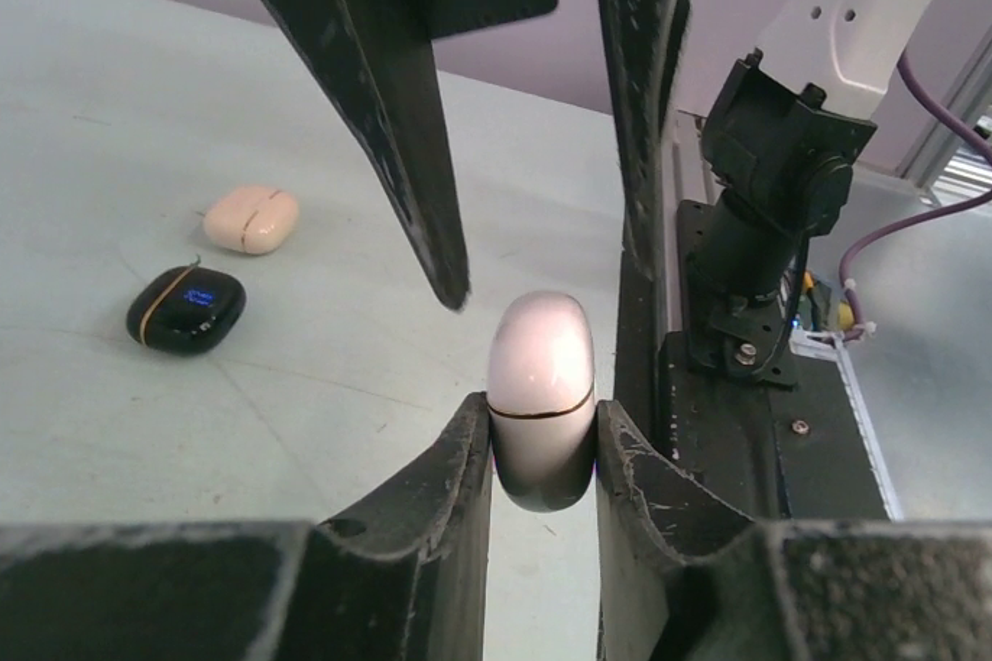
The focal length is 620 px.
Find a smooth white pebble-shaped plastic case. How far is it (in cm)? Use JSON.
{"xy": [541, 355], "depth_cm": 12.5}
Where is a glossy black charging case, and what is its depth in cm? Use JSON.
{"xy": [184, 313], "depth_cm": 30.1}
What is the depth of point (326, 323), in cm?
34.5
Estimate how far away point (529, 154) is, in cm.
54.4
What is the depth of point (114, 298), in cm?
32.4
